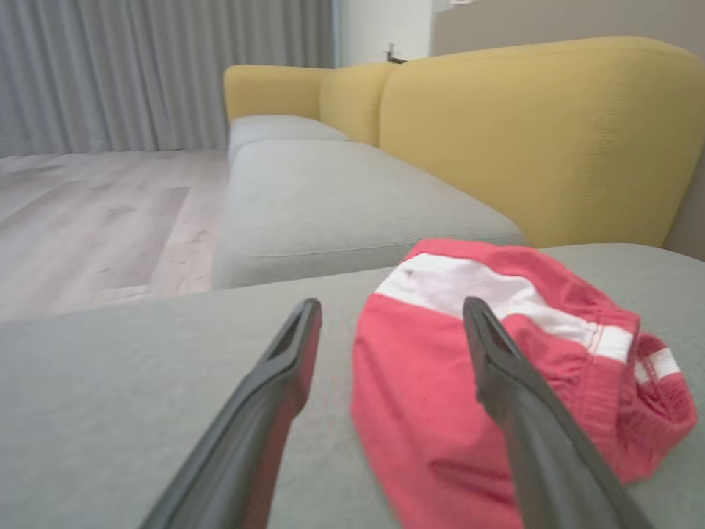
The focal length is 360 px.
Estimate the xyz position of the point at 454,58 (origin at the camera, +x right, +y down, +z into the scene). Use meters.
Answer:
(0.306, -0.620, 1.067)

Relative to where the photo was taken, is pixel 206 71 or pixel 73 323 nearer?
pixel 73 323

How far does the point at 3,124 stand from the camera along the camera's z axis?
2953 millimetres

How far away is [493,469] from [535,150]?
72.4 cm

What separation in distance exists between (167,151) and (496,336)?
3.686 m

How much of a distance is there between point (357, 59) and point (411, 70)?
1686 mm

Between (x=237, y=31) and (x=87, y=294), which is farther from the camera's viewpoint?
(x=237, y=31)

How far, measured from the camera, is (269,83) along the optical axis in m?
2.583

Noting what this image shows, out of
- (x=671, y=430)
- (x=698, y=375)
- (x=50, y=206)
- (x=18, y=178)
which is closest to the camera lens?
(x=671, y=430)

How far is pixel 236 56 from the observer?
125.62 inches

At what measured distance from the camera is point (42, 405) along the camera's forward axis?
222mm

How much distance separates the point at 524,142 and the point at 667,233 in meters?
0.376

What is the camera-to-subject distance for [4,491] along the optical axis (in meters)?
0.171

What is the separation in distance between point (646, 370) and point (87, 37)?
391.5 centimetres

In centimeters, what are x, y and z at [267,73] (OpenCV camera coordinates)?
(-57.7, -132.0, 257.9)

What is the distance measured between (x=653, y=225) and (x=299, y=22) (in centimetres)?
342.4

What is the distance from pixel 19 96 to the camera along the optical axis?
115.00 inches

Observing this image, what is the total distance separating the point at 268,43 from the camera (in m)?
3.223

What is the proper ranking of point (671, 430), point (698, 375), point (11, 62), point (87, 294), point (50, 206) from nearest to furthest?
1. point (671, 430)
2. point (698, 375)
3. point (87, 294)
4. point (50, 206)
5. point (11, 62)

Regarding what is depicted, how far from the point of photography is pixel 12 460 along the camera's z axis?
0.186 m

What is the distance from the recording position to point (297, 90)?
260.5cm

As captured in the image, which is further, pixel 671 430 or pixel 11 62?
pixel 11 62

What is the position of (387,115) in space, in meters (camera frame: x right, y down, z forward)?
(0.144, -0.603, 1.471)
